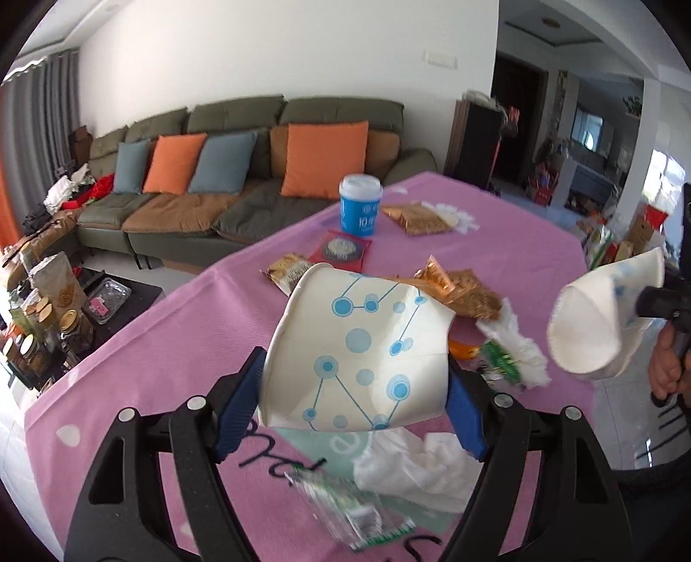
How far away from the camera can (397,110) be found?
1291 mm

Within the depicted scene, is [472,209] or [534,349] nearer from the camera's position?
[534,349]

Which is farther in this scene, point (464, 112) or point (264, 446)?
point (464, 112)

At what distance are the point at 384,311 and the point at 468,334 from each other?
0.166 meters

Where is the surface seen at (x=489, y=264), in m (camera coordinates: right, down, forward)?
(0.193, -0.020, 0.328)

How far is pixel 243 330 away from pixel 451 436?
0.189 meters

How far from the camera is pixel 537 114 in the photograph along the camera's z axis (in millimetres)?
1984

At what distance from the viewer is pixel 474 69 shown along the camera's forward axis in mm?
1154

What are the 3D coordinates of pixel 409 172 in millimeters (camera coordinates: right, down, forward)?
(303, -534, 1232)

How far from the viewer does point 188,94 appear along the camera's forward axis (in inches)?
55.02

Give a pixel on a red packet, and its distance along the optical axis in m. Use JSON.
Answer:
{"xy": [343, 250], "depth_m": 0.319}

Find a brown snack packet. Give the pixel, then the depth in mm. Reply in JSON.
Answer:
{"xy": [289, 270], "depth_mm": 270}

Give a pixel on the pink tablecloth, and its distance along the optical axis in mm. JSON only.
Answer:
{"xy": [150, 328], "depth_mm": 203}

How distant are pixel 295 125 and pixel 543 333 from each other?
4.615ft

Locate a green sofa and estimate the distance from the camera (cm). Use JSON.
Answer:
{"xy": [263, 163], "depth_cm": 137.0}

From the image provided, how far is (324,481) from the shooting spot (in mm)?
131

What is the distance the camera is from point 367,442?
15.5 cm

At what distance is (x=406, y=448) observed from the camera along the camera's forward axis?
0.152m

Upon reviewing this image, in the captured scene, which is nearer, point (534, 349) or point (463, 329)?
point (534, 349)

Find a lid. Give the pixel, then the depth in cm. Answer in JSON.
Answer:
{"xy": [360, 185], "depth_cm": 31.7}

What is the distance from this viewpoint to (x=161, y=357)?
18.3 centimetres

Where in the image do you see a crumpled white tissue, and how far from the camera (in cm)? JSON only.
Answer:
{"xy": [414, 467], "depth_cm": 14.0}

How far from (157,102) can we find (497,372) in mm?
2651
